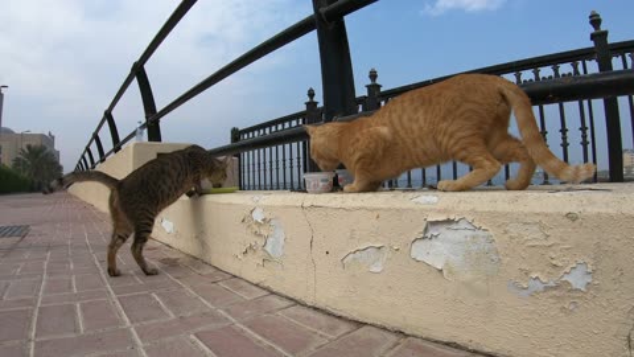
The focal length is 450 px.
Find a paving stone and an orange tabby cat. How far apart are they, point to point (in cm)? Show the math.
Paving stone: pixel (181, 325), depth ≈ 87.1 cm
Orange tabby cat: pixel (443, 135), depth ≈ 84.2 cm
Difference in the image plane ≈ 62.0 cm
Depth difference = 87.1 − 84.2 = 2.9 cm
Straight-line distance = √(difference in the image plane² + depth difference²) = √(62.0² + 2.9²) = 62.1 cm
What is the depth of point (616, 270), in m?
0.57
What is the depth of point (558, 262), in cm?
61.4
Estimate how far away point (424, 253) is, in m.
0.74
